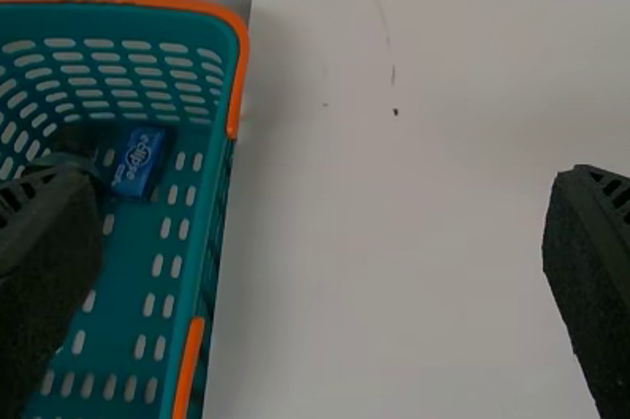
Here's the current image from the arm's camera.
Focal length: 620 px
Q1. At what distance from the camera does the small blue packet appear? [inches]
A1. About 23.7 inches

Q2. How long is the small blue packet at its longest point? [inches]
A2. About 3.0 inches

Q3. How far should the jaws open to grab the small blue packet? [inches]
A3. About 1.6 inches

